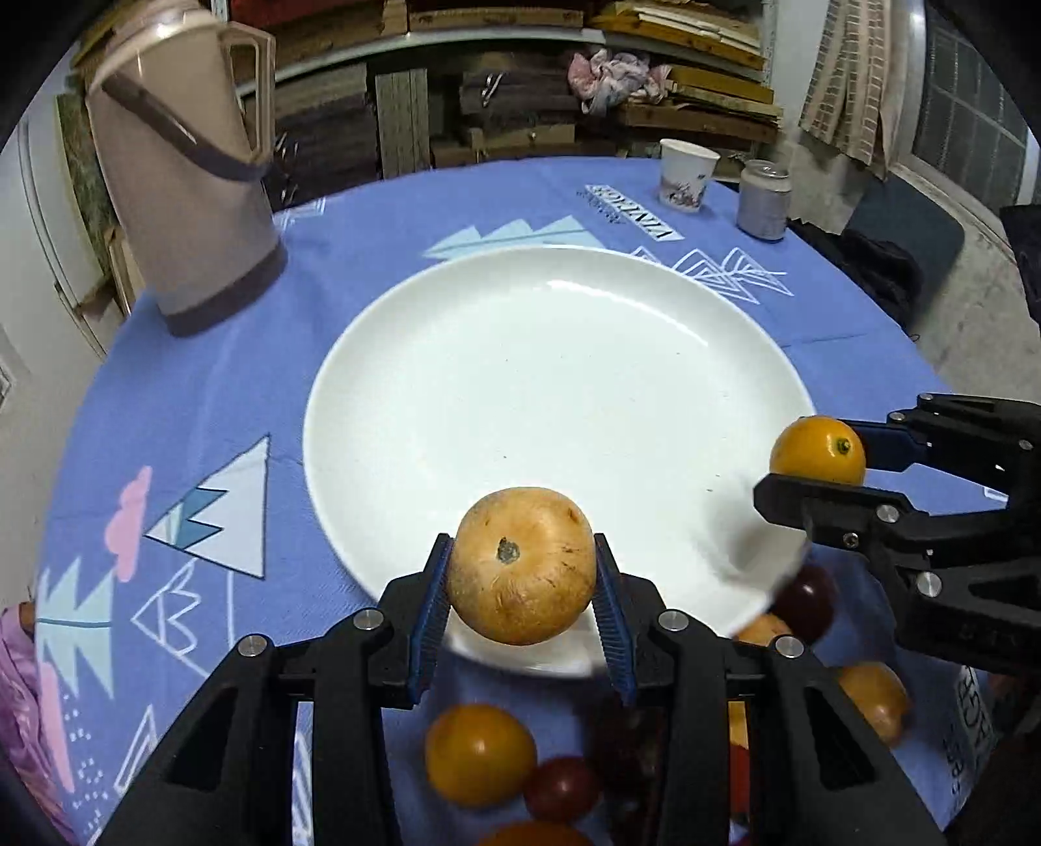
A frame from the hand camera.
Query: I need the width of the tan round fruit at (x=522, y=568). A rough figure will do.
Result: roughly 0.04 m
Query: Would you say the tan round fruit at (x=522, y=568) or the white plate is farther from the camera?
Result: Looks like the white plate.
